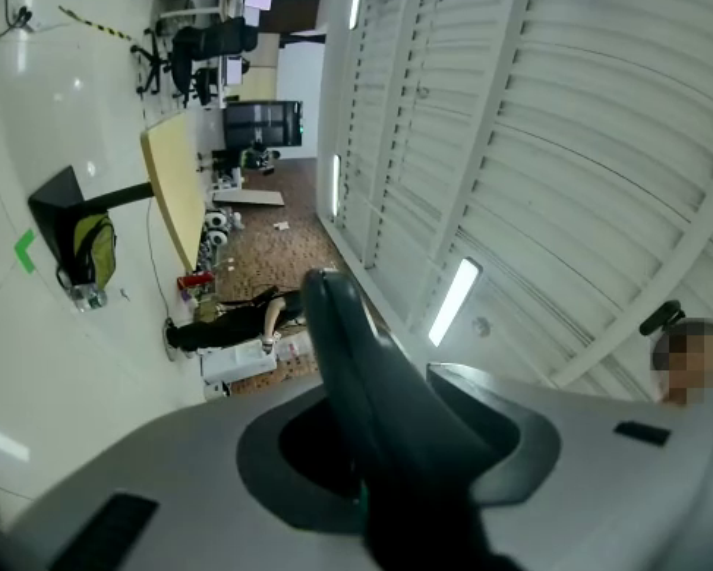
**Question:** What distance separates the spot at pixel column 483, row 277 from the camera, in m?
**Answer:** 1.994

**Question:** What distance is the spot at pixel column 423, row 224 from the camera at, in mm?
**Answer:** 2625

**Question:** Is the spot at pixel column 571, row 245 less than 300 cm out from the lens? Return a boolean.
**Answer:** True

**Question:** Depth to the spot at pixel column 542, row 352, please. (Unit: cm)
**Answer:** 156.6

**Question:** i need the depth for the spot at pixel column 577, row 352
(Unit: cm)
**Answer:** 125.5

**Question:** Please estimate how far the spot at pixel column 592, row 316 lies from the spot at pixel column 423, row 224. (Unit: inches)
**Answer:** 80.5

